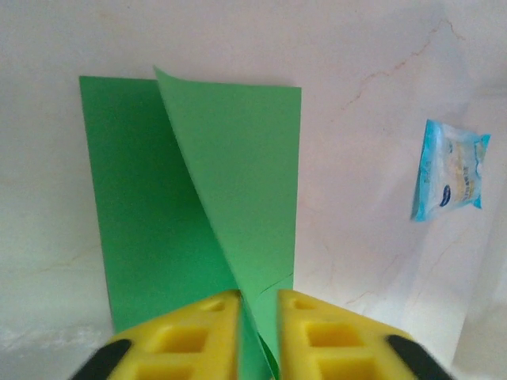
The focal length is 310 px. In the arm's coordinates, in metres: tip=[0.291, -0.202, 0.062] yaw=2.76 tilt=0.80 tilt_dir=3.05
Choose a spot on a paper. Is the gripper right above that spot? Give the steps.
Paper: pixel (142, 206)
Where the gripper would land: (181, 259)
Error right in the picture ~ -0.013 m
Error up in the picture ~ 0.025 m
Picture right, in the arm's axes = (cos(yaw), sin(yaw)) = (cos(2.76), sin(2.76)) = (-0.928, 0.372)
Picture up, in the arm's axes = (-sin(yaw), cos(yaw)) = (-0.372, -0.928)
Move = error right * picture right + error up * picture up = -0.013 * (-0.928, 0.372) + 0.025 * (-0.372, -0.928) = (0.003, -0.028) m
New position = tip + move = (0.291, -0.202) + (0.003, -0.028) = (0.294, -0.230) m
Distance to move = sqrt(0.003**2 + (-0.028)**2) = 0.028 m
Lined up (within 0.02 m)? 0.028 >= 0.02, so no
